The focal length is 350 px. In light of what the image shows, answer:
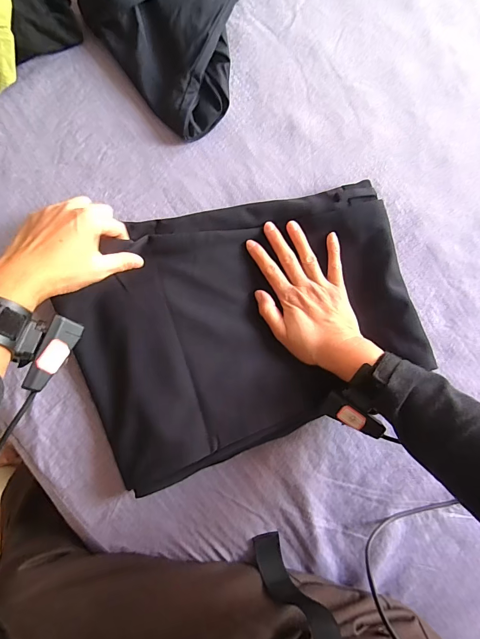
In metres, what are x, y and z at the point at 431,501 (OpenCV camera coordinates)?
(0.231, 0.220, 0.428)

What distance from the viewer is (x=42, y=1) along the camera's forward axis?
0.383 meters

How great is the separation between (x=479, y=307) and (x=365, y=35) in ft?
1.232

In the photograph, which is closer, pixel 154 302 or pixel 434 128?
pixel 154 302

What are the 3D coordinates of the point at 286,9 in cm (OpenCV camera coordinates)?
(5.8, -38.7, 44.2)

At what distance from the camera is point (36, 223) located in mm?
330

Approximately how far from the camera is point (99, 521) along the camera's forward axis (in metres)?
0.414

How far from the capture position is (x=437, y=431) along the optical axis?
0.310 metres

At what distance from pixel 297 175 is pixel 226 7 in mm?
196

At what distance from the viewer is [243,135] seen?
0.432 metres

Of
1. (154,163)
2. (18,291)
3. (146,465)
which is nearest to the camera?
(18,291)

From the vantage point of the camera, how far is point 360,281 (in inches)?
16.07

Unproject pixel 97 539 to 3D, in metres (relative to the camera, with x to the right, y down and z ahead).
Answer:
(-0.167, 0.260, 0.416)

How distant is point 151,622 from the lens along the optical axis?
1.210 ft

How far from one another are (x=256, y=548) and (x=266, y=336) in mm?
256

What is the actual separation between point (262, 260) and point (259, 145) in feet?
0.487

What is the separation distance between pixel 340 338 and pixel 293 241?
123 millimetres

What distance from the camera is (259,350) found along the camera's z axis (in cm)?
40.3

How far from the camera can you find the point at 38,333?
31.0 centimetres

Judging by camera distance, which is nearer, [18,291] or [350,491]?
[18,291]

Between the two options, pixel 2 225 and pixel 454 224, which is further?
pixel 454 224

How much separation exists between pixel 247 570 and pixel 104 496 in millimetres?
190

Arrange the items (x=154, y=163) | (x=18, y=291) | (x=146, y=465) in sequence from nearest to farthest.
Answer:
(x=18, y=291), (x=146, y=465), (x=154, y=163)
